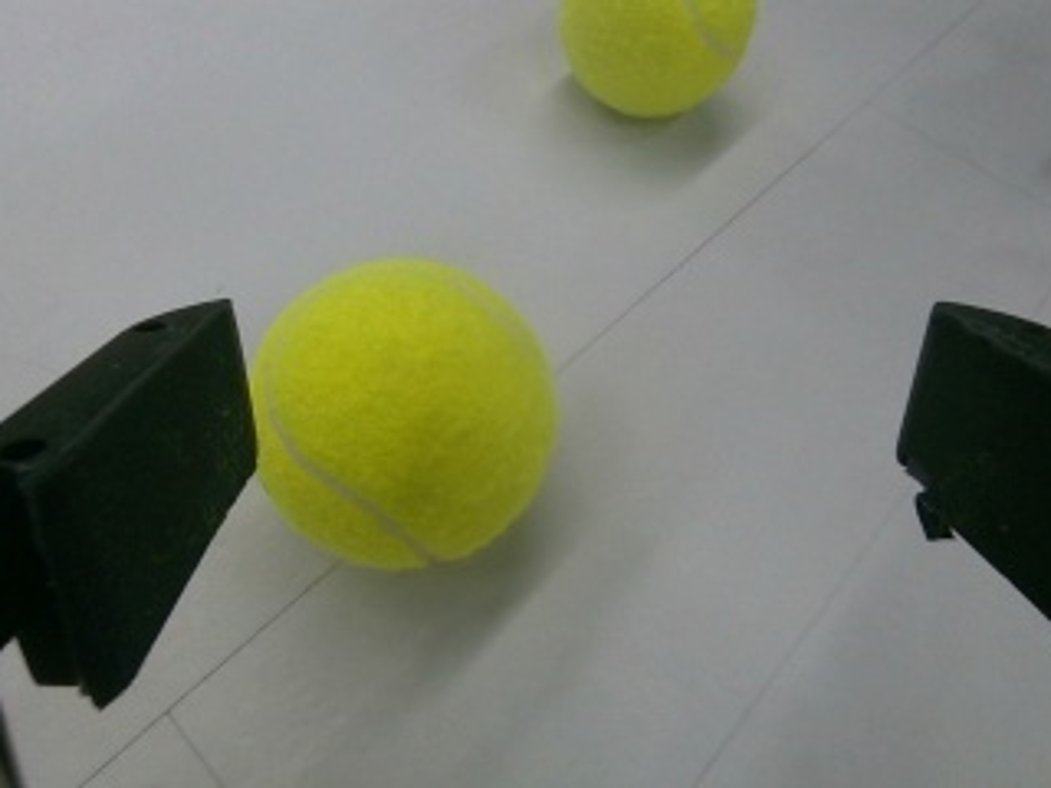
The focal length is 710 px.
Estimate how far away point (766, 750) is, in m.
0.15
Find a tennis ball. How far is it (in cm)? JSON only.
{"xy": [402, 395], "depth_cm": 12.7}
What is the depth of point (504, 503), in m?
0.14
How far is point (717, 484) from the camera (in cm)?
18.5
